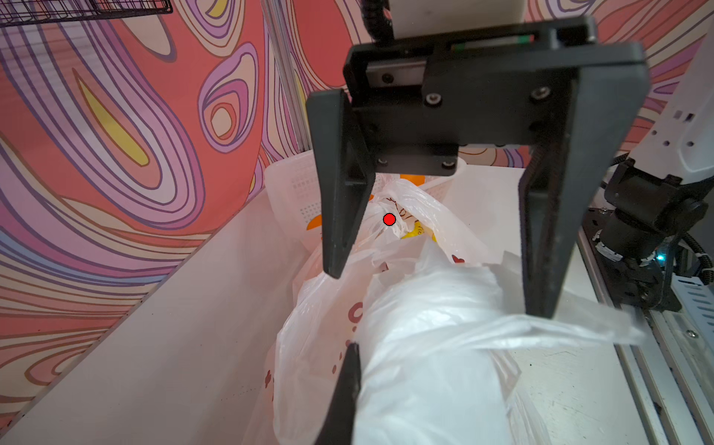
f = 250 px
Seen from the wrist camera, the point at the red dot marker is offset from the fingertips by 0.038 m to the right.
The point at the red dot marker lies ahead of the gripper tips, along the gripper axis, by 0.207 m.
